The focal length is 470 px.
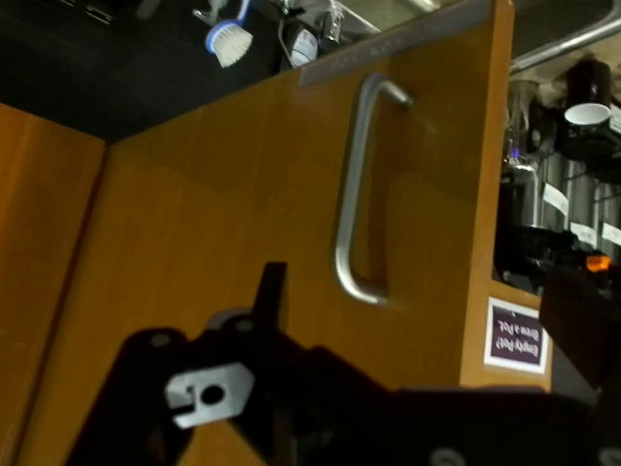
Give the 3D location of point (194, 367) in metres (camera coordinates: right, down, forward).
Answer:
(-0.026, 0.030, 0.109)

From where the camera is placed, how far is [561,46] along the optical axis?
0.89 m

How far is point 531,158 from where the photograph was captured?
992 millimetres

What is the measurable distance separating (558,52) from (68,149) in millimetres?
876

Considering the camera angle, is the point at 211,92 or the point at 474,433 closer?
the point at 474,433

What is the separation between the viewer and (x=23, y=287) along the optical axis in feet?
1.52

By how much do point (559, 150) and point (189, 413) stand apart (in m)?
1.11

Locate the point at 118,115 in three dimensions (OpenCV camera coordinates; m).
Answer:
(-0.330, -0.203, 0.832)

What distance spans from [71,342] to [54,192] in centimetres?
15.0

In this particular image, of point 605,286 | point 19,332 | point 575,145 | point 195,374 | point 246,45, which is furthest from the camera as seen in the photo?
point 605,286

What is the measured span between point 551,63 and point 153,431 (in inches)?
42.65

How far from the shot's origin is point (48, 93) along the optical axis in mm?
775

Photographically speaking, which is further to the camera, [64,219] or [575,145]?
[575,145]

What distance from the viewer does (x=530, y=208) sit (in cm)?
101.5

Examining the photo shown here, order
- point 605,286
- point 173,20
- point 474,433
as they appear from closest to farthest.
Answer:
point 474,433 < point 173,20 < point 605,286

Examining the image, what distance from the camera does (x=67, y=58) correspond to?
31.29 inches

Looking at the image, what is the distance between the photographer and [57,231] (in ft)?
1.59

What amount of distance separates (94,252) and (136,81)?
482 millimetres

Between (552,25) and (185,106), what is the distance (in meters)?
0.73

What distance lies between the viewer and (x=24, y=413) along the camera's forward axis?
18.03 inches

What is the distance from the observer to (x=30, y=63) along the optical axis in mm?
765

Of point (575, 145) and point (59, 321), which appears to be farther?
point (575, 145)

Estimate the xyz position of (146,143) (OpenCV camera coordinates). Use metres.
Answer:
(-0.160, -0.088, 0.470)
